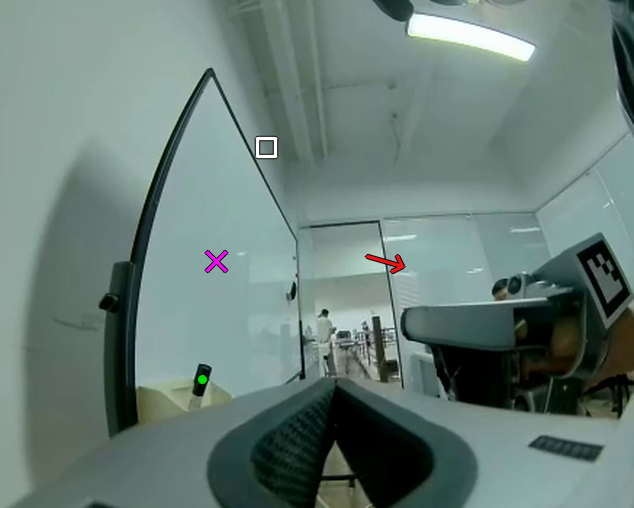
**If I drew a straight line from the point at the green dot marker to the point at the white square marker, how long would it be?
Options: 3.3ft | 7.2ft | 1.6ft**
7.2ft

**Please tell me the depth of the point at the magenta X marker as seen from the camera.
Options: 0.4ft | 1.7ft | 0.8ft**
1.7ft

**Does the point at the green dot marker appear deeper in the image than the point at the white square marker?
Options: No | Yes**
No

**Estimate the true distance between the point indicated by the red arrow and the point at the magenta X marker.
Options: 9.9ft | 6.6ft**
6.6ft

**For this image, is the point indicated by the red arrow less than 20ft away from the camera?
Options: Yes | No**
Yes

